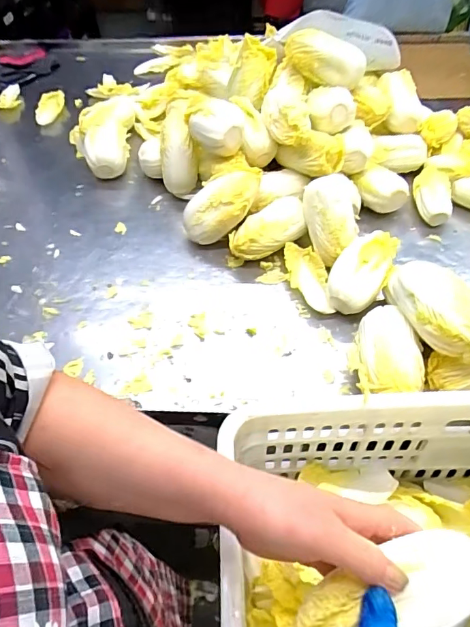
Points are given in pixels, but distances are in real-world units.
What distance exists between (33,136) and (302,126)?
63.1 centimetres

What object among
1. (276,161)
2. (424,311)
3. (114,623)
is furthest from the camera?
(276,161)

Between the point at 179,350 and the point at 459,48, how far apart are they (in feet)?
3.840

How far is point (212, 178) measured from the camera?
2.445ft

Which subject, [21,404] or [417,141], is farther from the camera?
[417,141]

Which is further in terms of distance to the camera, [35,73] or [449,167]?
[35,73]

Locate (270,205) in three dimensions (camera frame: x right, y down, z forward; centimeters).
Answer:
(5.9, -17.8, 76.2)

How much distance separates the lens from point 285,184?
2.522ft

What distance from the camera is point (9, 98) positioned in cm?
105.4

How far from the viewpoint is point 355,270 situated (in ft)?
2.122

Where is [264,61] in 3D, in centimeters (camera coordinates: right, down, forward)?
(5.4, -45.6, 83.7)

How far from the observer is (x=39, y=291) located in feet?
2.309

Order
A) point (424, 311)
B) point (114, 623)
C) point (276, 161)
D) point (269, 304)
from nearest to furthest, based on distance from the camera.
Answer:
point (114, 623) < point (424, 311) < point (269, 304) < point (276, 161)

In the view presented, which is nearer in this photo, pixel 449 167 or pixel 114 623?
pixel 114 623

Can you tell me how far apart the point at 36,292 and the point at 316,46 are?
24.21 inches

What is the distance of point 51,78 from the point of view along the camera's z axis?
1.137 metres

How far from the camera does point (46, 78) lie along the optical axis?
113.6cm

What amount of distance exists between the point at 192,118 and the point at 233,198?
166 mm

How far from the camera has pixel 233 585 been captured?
1.213 feet

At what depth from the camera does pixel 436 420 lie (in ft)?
1.646

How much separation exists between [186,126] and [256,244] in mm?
248

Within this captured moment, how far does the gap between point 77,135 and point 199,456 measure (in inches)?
32.45

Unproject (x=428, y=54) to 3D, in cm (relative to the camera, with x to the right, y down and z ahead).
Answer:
(51.5, -68.7, 122.8)
